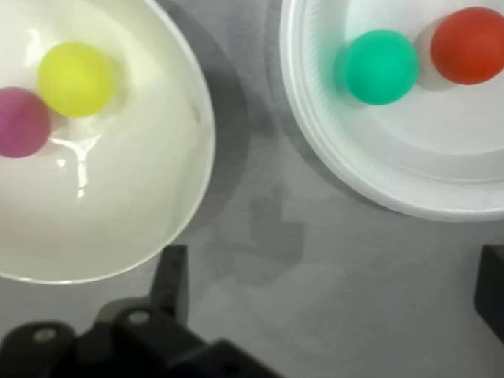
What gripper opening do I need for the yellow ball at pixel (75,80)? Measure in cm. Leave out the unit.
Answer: 4.2
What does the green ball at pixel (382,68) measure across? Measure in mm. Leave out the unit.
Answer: 45
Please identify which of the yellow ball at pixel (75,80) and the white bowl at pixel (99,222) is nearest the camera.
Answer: yellow ball
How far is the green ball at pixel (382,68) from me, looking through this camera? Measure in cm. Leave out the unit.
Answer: 28.1
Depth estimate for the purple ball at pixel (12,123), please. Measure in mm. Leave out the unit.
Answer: 297
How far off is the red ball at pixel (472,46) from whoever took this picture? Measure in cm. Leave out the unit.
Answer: 26.8
